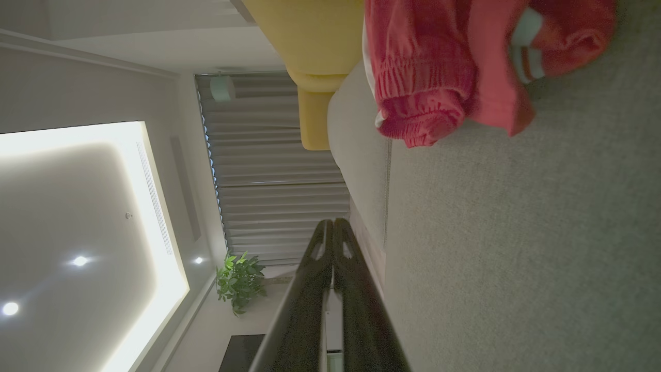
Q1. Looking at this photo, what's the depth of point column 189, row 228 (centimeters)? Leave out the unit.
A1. 372.7

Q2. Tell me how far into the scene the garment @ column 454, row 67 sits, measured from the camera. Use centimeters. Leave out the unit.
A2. 13.3

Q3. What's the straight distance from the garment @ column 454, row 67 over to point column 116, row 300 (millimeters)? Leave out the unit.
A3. 3117

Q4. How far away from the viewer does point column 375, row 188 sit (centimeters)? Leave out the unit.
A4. 64.0

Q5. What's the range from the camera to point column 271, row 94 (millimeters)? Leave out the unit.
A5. 3478

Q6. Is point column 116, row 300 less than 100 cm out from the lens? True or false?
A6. false

